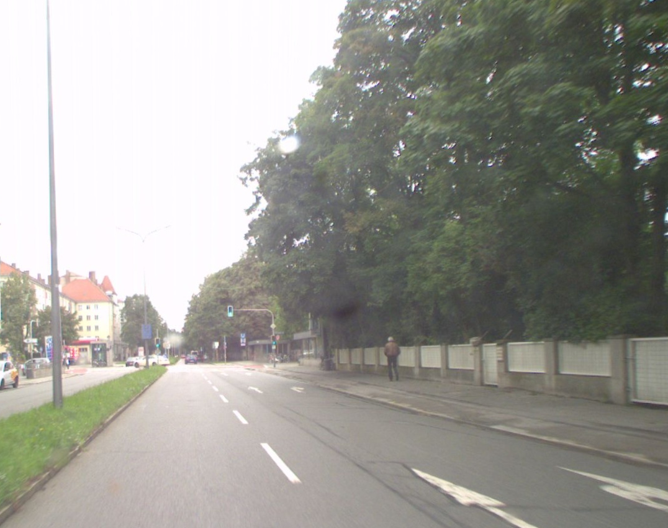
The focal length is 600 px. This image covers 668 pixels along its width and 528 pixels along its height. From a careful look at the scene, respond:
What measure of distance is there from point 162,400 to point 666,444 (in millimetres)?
13447

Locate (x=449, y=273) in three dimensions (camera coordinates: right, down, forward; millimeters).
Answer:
(3729, 443, 22868)

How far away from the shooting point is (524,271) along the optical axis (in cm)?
1865

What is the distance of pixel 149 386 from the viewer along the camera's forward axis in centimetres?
2577

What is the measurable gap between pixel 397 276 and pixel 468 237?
826cm

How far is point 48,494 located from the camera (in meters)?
5.72

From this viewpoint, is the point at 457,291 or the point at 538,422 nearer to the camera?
the point at 538,422

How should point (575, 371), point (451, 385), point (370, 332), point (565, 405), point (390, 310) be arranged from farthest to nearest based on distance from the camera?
point (370, 332) → point (390, 310) → point (451, 385) → point (575, 371) → point (565, 405)

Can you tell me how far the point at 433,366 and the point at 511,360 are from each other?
618 centimetres

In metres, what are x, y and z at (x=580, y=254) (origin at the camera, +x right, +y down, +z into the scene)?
(5.82, -0.09, 17.22)

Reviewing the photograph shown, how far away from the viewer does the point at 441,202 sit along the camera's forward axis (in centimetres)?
1597

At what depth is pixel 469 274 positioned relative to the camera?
22.2m

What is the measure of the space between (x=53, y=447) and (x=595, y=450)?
8.13 meters

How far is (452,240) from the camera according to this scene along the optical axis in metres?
22.8

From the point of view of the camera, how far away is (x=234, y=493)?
6193 mm

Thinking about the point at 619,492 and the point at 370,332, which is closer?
the point at 619,492

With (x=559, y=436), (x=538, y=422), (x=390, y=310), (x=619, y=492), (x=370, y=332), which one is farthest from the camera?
(x=370, y=332)

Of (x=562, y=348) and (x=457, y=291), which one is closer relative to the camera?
(x=562, y=348)

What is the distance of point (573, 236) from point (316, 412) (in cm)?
791

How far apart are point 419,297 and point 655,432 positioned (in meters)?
13.4

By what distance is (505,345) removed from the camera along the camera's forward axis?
21.1 metres

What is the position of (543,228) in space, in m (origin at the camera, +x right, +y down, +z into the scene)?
(5.54, -0.83, 19.28)

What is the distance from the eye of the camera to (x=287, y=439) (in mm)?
10236
